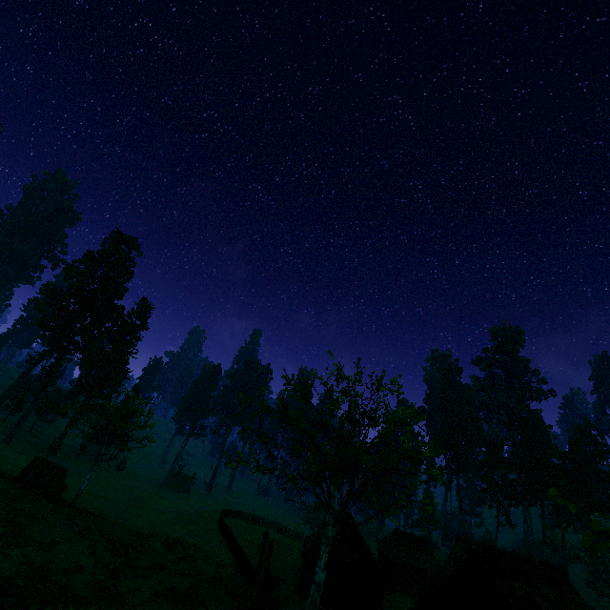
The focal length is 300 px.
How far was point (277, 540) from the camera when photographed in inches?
1881

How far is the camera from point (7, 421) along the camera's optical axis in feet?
201

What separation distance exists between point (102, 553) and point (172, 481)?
164 ft

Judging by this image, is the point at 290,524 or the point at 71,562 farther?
the point at 290,524

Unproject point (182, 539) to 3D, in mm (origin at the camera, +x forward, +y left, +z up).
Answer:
(30734, 12342, -23675)

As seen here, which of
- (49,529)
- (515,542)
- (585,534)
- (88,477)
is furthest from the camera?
(515,542)

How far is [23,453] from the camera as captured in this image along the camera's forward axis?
43.8m

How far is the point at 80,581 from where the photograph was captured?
17203 mm

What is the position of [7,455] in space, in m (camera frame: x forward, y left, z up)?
(33.31, 32.53, -16.40)

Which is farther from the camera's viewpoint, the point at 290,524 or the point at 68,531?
the point at 290,524

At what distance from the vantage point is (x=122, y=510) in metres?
37.2

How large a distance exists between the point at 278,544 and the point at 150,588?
34316 millimetres

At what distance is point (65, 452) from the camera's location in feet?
193

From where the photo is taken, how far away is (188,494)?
64.4 meters

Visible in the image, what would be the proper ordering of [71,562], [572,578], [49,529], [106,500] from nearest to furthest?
[71,562] < [49,529] < [106,500] < [572,578]

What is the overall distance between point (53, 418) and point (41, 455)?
3003cm

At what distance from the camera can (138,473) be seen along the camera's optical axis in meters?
70.8

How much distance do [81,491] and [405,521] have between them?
265 feet

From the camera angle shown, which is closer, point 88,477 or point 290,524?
point 88,477

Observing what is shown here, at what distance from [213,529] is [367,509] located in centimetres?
5310

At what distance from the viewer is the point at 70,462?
54062mm

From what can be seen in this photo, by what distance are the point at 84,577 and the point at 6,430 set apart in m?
50.2

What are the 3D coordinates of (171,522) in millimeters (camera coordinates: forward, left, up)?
(37938, 16657, -27090)
